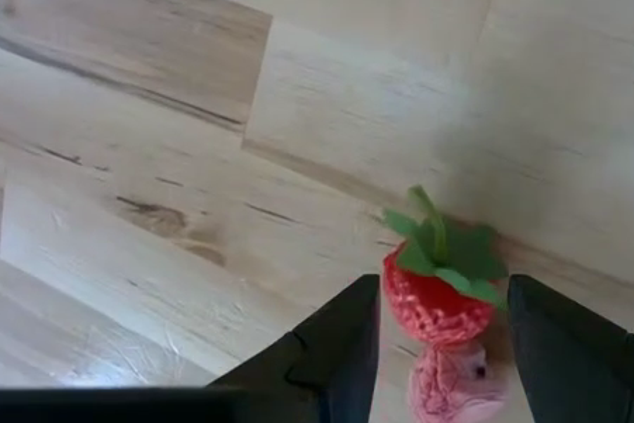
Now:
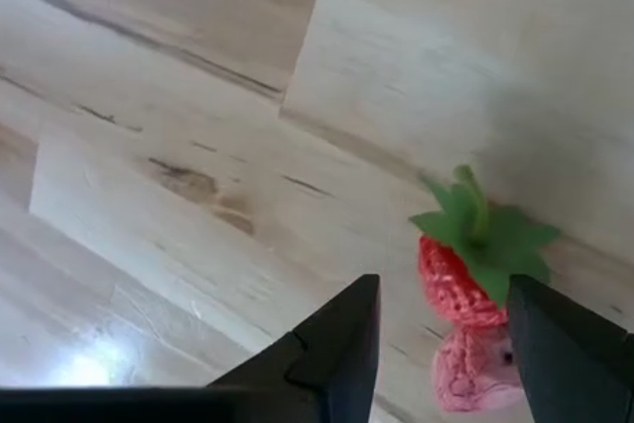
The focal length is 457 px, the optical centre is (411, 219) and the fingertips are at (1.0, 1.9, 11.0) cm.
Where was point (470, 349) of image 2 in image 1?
[441, 366]
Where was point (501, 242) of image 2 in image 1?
[464, 257]
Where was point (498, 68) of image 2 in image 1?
[448, 88]
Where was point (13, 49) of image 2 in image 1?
out of view
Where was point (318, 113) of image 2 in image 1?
[279, 142]
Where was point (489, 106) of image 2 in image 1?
[444, 124]
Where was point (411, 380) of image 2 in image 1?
[389, 399]
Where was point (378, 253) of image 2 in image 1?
[347, 275]
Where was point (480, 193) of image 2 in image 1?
[435, 212]
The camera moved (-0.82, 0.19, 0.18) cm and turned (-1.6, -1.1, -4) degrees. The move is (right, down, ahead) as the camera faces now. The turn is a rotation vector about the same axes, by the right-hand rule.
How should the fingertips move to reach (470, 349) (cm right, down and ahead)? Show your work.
In image 1: (441, 366)
Lens distortion: small
Corrected for the turn = (441, 366) rotated by (1.6, 1.1, 4) degrees = (440, 354)
Disparity in x = 440 − 470 = -30 px
Pixels from centre = 440 − 411 = 29 px
Depth = (focal length × move right − pixels from centre × move ahead) ÷ disparity = (457 × (-0.82) − 29 × 0.18) ÷ (-30) = (-374.74 − 5.22) ÷ (-30) = -379.96 ÷ (-30) = 12.7 cm
Right of the camera = (x − centre x) × depth ÷ focal length = (470 − 411) × 12.7 ÷ 457 = 1.6 cm
Down from the camera = (y − centre y) × depth ÷ focal length = (349 − 219) × 12.7 ÷ 457 = 3.6 cm
From the fingertips = (right, down, depth) − fingertips = (1.6, 3.6, 12.7) − (1.0, 1.9, 11.0) = (0.6, 1.7, 1.7) cm
Between the fingers? no
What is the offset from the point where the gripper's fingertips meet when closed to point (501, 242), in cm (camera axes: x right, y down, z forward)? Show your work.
In image 1: (464, 257)
Lens distortion: small
Corrected for the turn = (464, 257) rotated by (1.6, 1.1, 4) degrees = (470, 248)
Disparity in x = 470 − 501 = -31 px
Pixels from centre = 470 − 411 = 59 px
Depth = (focal length × move right − pixels from centre × move ahead) ÷ disparity = (457 × (-0.82) − 59 × 0.18) ÷ (-31) = (-374.74 − 10.62) ÷ (-31) = -385.36 ÷ (-31) = 12.4 cm
Right of the camera = (x − centre x) × depth ÷ focal length = (501 − 411) × 12.4 ÷ 457 = 2.4 cm
Down from the camera = (y − centre y) × depth ÷ focal length = (242 − 219) × 12.4 ÷ 457 = 0.6 cm
From the fingertips = (right, down, depth) − fingertips = (2.4, 0.6, 12.4) − (1.0, 1.9, 11.0) = (1.4, -1.3, 1.4) cm
Between the fingers? no
